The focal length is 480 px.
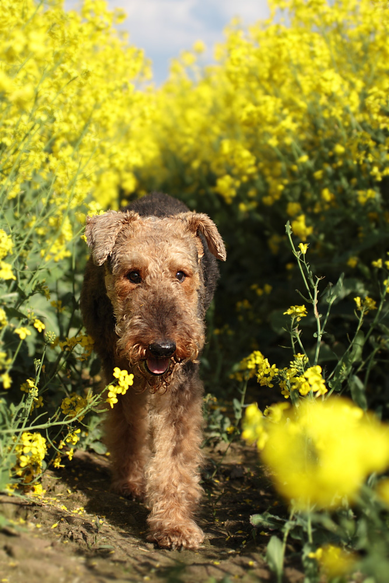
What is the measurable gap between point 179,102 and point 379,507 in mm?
9114

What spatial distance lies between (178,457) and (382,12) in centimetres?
387

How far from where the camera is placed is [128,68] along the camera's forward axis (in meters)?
4.89

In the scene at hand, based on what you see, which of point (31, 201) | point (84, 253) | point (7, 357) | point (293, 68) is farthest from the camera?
point (84, 253)

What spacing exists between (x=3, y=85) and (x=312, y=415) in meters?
1.66

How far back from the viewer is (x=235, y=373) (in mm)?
4340

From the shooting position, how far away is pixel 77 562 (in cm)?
195

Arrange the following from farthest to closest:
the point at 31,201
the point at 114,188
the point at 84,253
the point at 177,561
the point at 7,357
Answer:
the point at 114,188 → the point at 84,253 → the point at 31,201 → the point at 7,357 → the point at 177,561

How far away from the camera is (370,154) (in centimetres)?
348

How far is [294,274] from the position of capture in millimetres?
4812

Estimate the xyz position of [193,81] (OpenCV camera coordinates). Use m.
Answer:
(-0.02, -4.05, 9.38)

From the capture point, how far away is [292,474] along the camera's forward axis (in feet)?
4.70

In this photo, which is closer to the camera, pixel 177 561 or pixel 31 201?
pixel 177 561

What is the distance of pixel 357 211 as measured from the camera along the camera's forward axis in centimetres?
402

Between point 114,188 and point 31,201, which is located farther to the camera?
point 114,188

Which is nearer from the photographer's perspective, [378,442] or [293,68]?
[378,442]

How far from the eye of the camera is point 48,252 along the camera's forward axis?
284cm

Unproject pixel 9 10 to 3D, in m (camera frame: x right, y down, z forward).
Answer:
(-1.16, -1.77, 3.04)

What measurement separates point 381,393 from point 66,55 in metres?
3.46

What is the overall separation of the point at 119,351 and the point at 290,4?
3.90 meters

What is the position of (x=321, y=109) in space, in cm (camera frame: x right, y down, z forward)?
(113, -162, 433)

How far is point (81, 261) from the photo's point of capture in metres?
4.96

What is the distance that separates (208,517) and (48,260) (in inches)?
70.8
